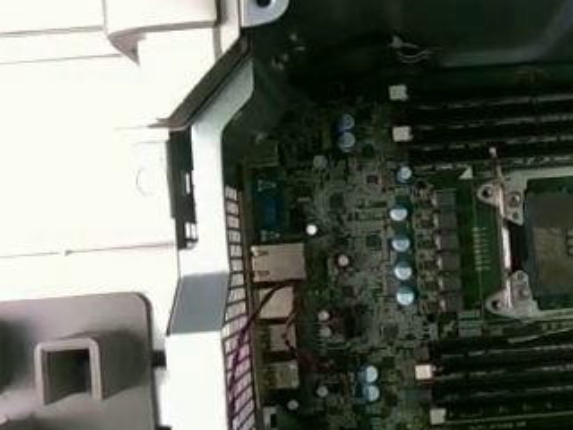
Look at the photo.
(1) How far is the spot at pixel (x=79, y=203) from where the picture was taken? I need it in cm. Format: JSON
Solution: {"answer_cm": 39.0}
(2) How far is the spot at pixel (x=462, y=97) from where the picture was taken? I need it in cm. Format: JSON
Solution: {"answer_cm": 34.5}
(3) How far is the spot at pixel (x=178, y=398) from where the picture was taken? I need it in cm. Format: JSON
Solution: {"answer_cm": 20.7}
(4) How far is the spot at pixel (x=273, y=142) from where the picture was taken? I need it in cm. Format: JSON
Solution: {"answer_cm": 33.7}
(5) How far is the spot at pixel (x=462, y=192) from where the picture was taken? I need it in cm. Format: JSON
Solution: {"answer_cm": 34.3}
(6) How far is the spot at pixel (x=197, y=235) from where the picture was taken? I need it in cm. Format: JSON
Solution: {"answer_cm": 23.0}
